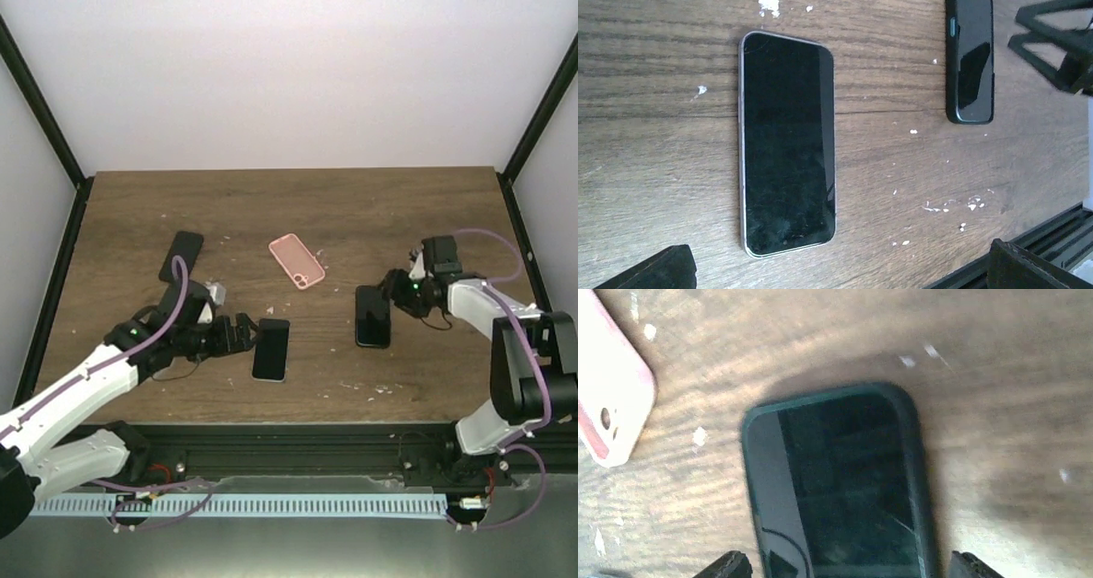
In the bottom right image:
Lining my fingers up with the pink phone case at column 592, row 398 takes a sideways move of 0.17 meters to the left.
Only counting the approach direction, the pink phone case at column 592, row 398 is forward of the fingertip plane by 0.16 meters.
